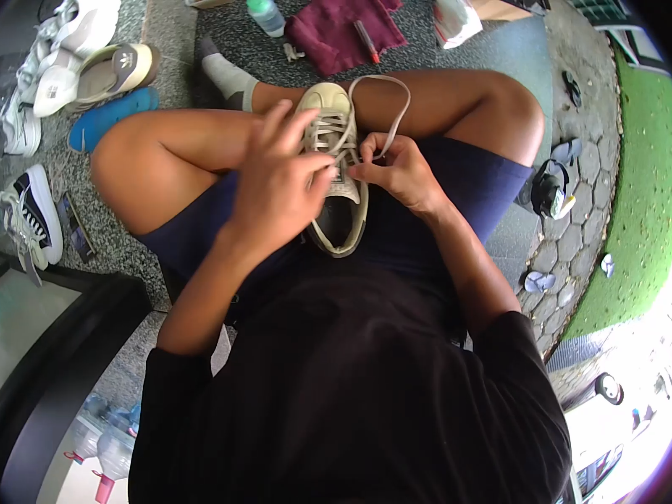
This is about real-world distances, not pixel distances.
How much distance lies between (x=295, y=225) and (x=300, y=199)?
28 millimetres

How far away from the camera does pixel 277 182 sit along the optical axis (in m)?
0.23

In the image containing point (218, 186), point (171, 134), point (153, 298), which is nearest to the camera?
point (171, 134)

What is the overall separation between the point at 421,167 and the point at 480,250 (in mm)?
135

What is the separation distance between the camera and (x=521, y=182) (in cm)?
28.9

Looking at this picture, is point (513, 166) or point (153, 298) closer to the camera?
point (513, 166)

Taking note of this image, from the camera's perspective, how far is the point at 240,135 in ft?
0.94

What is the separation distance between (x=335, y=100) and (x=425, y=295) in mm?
303

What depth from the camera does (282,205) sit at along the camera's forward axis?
0.24m

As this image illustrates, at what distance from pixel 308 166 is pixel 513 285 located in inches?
35.34

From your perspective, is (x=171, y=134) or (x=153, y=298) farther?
(x=153, y=298)

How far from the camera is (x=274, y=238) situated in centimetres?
25.1

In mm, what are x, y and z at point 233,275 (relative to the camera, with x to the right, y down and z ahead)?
(-108, 25, 255)

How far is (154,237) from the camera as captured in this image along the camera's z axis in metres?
0.30

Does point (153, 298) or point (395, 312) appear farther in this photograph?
point (153, 298)

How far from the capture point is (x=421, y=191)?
0.28 m

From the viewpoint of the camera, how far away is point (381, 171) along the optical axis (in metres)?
0.28

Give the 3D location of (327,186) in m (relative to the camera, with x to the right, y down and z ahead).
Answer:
(-0.010, -0.074, 0.285)

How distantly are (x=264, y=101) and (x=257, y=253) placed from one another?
294 mm

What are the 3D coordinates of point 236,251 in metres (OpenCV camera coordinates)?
(-0.100, 0.000, 0.245)

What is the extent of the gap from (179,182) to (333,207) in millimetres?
223

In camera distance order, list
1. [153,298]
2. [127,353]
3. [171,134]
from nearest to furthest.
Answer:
[171,134], [153,298], [127,353]

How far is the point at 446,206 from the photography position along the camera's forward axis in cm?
28.9
